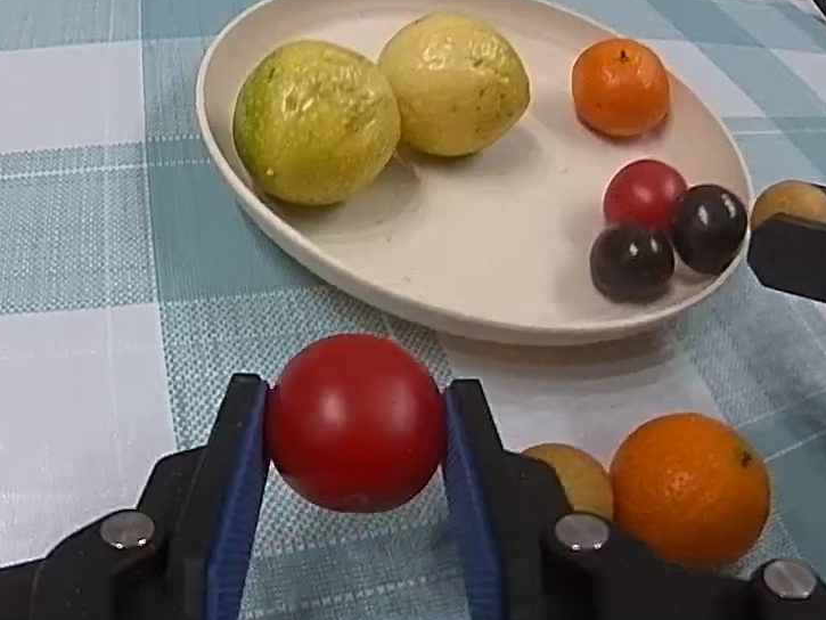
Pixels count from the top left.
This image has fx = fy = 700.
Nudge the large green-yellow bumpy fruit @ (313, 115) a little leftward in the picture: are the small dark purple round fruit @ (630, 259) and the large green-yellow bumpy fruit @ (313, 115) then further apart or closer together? further apart
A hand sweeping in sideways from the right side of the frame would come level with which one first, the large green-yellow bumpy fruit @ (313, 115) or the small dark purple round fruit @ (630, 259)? the small dark purple round fruit
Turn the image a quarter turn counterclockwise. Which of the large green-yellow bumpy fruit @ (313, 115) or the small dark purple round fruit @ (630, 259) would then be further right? the small dark purple round fruit
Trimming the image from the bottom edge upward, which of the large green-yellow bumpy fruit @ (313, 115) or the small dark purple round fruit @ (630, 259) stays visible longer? the large green-yellow bumpy fruit
